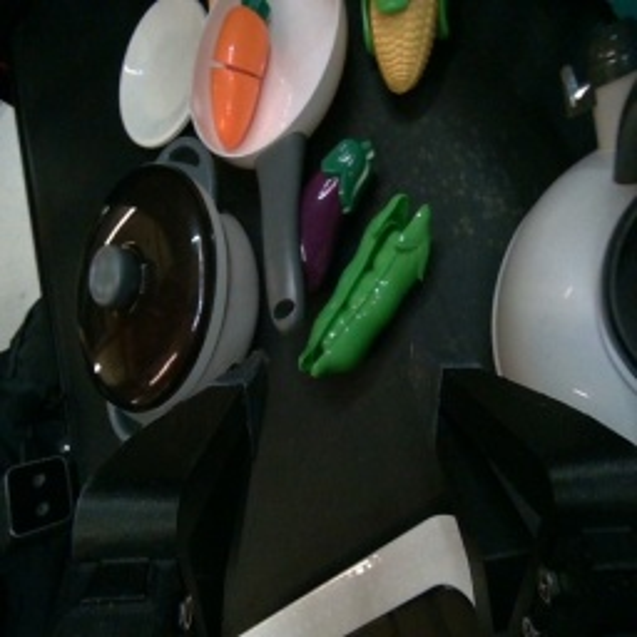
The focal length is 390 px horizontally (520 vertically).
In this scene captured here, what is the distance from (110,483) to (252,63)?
0.657 feet

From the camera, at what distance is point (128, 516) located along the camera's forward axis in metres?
0.07

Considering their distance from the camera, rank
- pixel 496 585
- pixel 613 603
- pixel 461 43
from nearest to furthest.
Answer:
pixel 613 603 < pixel 496 585 < pixel 461 43

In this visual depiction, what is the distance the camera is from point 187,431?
0.09m

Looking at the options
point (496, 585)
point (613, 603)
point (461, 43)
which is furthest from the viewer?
point (461, 43)

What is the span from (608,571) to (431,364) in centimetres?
6.3

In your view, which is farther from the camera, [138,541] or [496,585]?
[496,585]

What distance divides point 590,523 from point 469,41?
18.4 cm

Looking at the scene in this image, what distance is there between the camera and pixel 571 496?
0.07m

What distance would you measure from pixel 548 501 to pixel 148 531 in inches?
2.90

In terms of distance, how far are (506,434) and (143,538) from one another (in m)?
0.07

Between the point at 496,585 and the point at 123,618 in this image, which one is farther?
the point at 496,585

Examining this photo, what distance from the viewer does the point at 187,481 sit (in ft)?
0.25

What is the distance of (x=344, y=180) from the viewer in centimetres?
19.8

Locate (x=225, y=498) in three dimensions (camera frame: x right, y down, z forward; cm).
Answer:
(-2.7, 3.9, 11.1)

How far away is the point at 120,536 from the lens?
0.07 m

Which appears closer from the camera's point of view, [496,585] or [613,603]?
[613,603]

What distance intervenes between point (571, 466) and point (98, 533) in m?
0.09

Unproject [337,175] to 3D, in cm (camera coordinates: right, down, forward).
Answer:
(0.8, -5.4, 19.9)

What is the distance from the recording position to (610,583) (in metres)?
0.07

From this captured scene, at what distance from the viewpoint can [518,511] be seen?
0.11 meters

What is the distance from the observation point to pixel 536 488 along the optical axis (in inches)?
2.96

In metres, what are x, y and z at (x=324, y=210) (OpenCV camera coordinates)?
(0.002, -0.041, 0.199)
